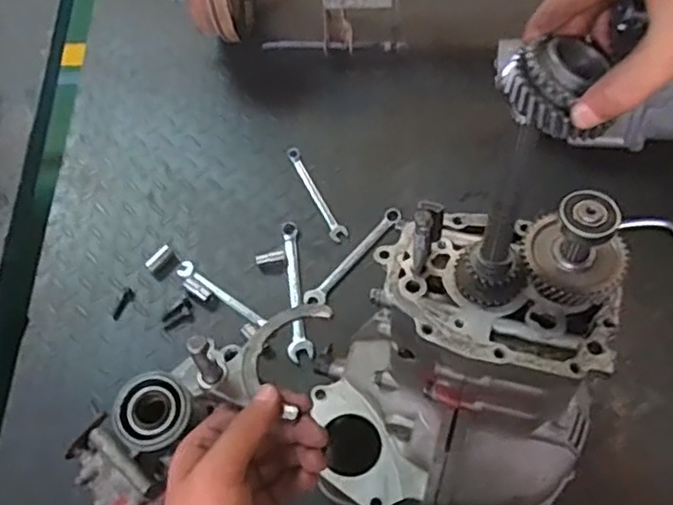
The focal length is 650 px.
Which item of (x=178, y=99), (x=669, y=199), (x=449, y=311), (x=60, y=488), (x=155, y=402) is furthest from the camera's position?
(x=178, y=99)

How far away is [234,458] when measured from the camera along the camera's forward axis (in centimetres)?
33.7

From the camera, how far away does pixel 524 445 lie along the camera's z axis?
23.81 inches

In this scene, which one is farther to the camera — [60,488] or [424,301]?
[60,488]

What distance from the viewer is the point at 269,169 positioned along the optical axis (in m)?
0.92

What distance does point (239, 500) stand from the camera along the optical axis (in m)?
0.33

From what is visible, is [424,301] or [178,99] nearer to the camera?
[424,301]

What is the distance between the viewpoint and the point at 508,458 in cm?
59.4

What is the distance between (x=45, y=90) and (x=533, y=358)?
863 millimetres

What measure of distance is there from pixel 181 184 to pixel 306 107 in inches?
8.47

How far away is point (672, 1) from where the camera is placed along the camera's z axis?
0.30 m

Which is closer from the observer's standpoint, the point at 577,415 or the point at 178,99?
the point at 577,415

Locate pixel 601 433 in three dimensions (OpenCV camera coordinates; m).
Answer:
(0.306, 0.210, 0.747)

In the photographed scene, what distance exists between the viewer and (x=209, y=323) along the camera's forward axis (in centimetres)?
83.3

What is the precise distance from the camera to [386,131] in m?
0.94

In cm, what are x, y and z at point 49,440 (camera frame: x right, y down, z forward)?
(-34.1, 22.4, 76.9)

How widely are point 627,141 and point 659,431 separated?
369 millimetres

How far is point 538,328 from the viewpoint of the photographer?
485 millimetres

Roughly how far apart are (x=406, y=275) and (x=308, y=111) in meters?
0.50

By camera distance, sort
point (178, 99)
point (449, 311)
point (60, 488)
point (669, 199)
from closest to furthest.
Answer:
1. point (449, 311)
2. point (60, 488)
3. point (669, 199)
4. point (178, 99)

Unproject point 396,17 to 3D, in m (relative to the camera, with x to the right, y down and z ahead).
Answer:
(0.097, -0.378, 1.040)

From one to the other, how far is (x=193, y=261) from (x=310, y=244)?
0.16m

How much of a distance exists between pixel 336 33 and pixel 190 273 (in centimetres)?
42.9
